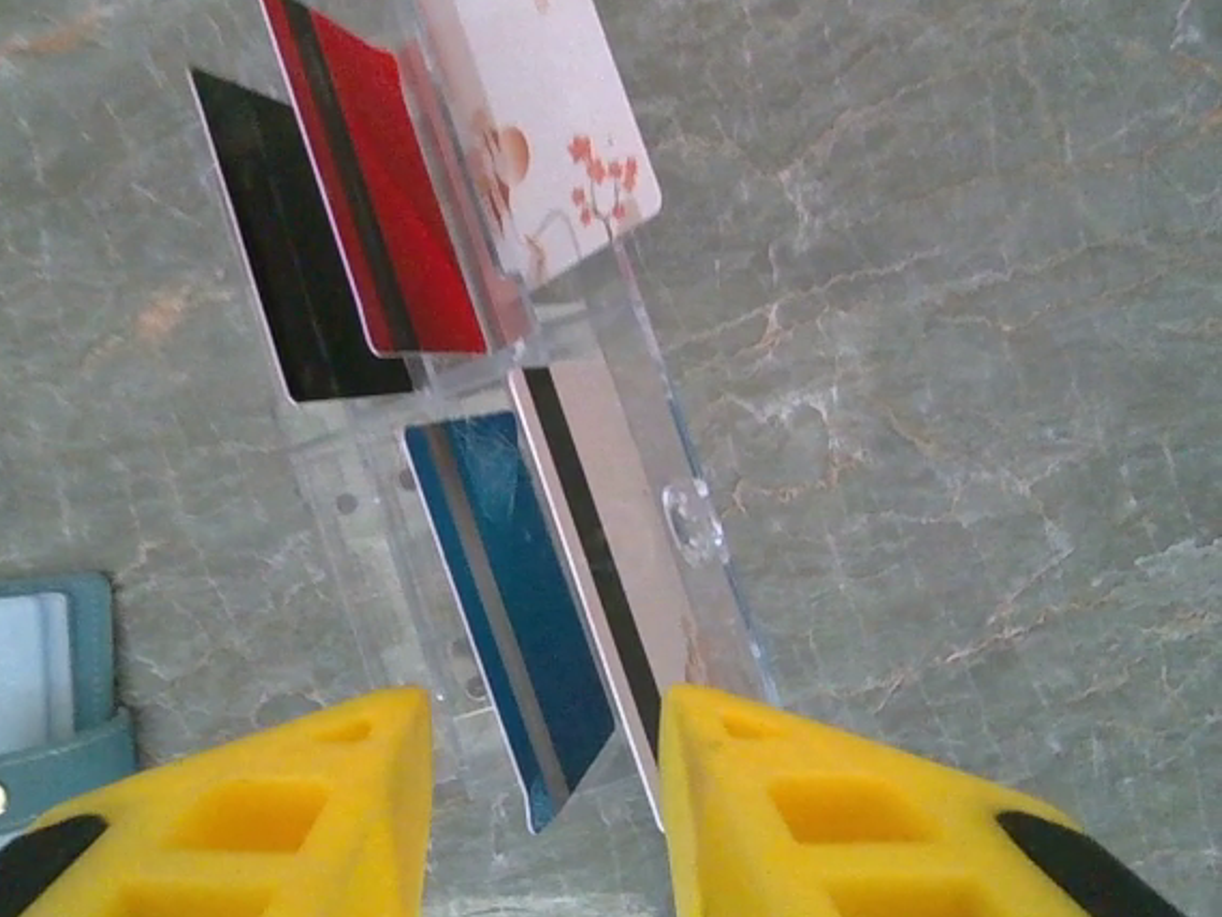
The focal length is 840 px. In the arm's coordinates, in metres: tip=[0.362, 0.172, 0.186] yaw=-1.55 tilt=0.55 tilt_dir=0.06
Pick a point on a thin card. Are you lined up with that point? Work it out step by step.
Thin card: at (557, 155)
Spot straight below the gripper: (559, 572)
Error right in the picture ≈ 0.001 m
Error up in the picture ≈ 0.093 m
Picture right, in the arm's axes = (cos(yaw), sin(yaw)) = (cos(-1.55), sin(-1.55)) = (0.021, -1.000)
Picture up, in the arm's axes = (-sin(yaw), cos(yaw)) = (1.000, 0.021)
Move = error right · picture right + error up · picture up = 0.001 · (0.021, -1.000) + 0.093 · (1.000, 0.021) = (0.093, 0.001) m
Goal = tip + move = (0.362, 0.172) + (0.093, 0.001) = (0.455, 0.173) m
Distance to move = √(0.093² + 0.001²) = 0.093 m
Lined up (within 0.02 m)? 0.093 ≥ 0.02, so no
